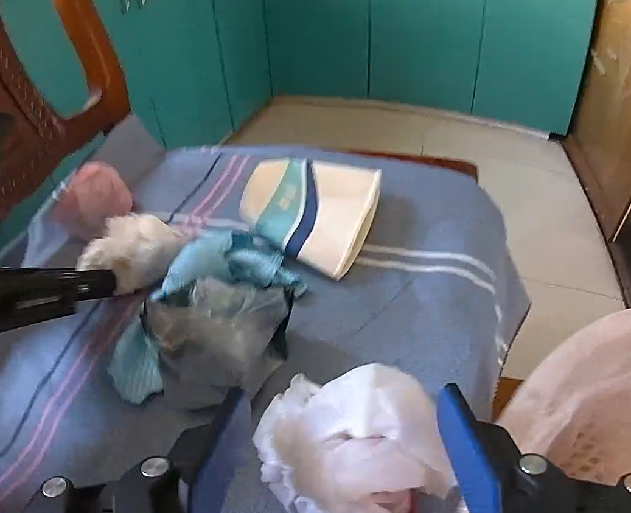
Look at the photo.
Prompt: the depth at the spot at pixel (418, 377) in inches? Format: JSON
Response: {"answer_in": 7.2}

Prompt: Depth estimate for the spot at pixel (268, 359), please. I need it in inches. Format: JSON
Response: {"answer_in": 7.5}

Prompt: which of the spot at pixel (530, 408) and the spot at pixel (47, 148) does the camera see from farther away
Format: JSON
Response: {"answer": "spot at pixel (47, 148)"}

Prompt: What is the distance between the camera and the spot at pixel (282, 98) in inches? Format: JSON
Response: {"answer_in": 62.3}

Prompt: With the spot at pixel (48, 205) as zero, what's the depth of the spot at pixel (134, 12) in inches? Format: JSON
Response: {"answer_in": 14.6}

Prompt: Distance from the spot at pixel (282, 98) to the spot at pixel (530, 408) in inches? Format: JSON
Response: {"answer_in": 65.8}

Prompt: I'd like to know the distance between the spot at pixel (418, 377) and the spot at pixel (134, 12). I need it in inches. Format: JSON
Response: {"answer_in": 39.2}

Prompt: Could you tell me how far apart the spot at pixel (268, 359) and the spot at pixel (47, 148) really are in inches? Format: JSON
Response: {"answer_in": 12.6}

